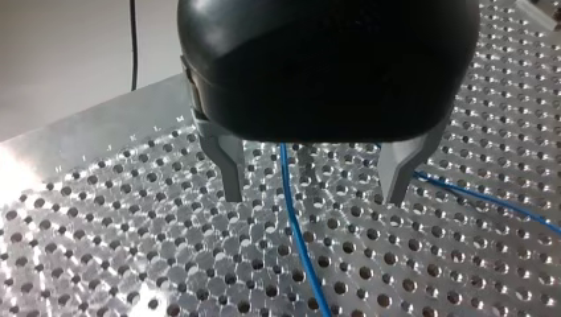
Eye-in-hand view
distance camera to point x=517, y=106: 13.2in
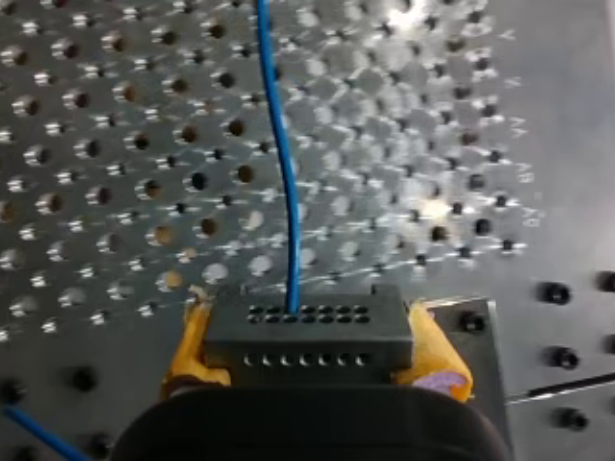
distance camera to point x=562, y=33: 10.1in
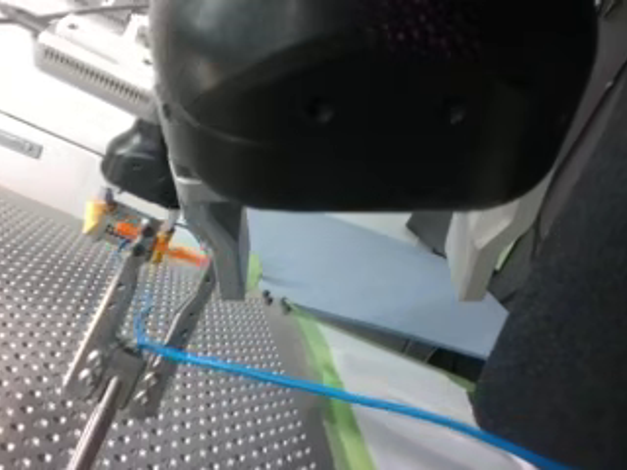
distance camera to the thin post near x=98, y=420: 8.0in
